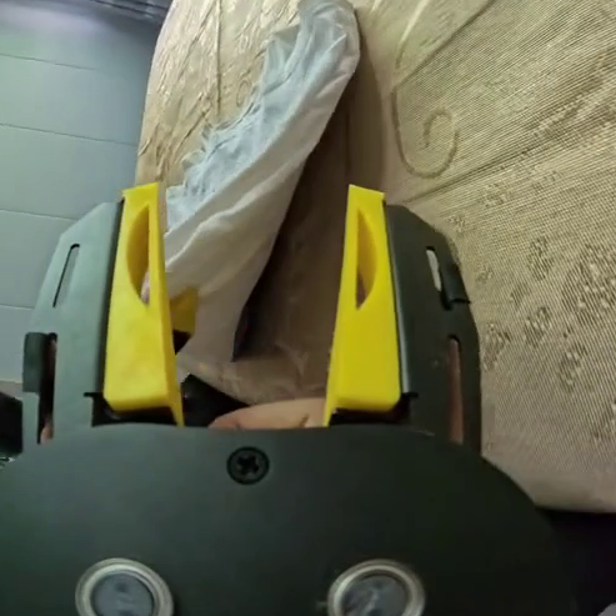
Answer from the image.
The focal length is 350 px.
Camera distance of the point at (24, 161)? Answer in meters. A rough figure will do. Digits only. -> 2.00
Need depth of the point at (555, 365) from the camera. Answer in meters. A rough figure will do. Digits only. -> 0.21
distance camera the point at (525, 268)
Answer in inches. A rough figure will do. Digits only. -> 9
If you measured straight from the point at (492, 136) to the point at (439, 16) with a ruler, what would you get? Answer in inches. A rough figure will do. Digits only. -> 6
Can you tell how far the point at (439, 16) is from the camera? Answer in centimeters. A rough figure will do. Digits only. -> 25
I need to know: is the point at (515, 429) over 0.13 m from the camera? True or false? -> True.
